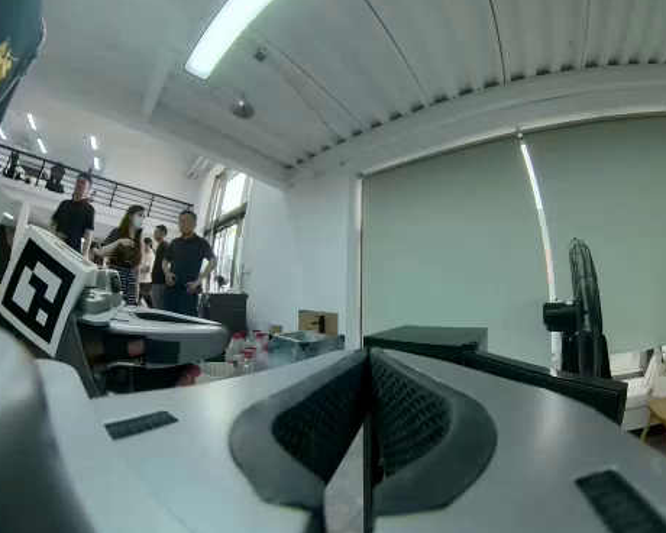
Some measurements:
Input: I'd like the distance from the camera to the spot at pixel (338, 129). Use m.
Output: ~2.090 meters
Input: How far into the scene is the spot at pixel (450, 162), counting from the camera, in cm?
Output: ~171.9 centimeters
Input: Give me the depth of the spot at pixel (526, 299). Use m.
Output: ~1.237 meters
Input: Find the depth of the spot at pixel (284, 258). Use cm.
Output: ~290.1 centimeters
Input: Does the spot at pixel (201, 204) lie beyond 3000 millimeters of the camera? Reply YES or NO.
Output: YES
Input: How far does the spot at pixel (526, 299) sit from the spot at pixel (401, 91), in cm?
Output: ~202.9 centimeters
